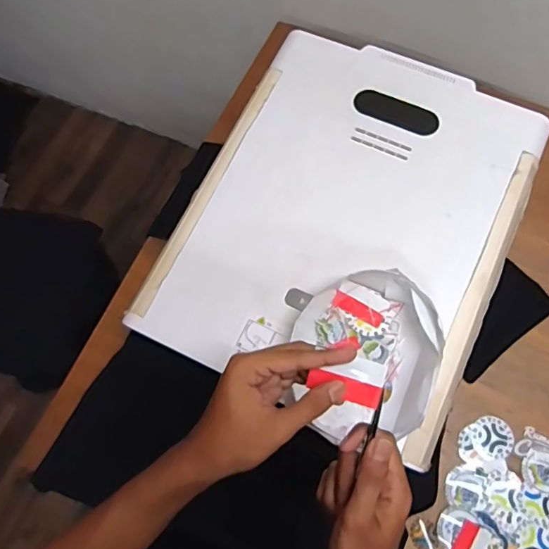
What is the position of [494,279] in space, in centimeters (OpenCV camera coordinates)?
(27.8, 0.6, 62.1)

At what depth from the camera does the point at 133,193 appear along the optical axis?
180.6 cm

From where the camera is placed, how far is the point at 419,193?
645mm

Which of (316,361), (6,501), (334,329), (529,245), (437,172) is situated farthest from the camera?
(6,501)

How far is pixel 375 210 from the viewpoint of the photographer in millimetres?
643

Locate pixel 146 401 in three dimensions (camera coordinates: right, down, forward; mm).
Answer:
(-176, 174, 695)

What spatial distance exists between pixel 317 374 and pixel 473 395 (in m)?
0.417

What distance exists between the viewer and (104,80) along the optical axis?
1.834 m

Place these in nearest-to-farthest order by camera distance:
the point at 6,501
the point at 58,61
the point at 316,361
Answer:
the point at 316,361 < the point at 6,501 < the point at 58,61

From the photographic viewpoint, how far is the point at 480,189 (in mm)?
639

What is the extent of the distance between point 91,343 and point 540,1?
3.300ft

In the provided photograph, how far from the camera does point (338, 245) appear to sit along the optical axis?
632 millimetres

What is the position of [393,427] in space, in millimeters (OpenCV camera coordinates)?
(132, 170, 555)

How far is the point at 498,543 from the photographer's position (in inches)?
26.33

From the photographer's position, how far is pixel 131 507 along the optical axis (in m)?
0.387

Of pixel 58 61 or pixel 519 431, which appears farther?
pixel 58 61

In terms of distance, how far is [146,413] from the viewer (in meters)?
0.692

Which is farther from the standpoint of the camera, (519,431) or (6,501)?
(6,501)

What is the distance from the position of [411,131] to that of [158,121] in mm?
1438

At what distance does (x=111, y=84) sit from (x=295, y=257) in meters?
1.532

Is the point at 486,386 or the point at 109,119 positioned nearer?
the point at 486,386

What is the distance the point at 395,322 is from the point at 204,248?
0.858 ft

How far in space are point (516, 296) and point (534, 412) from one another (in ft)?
0.567
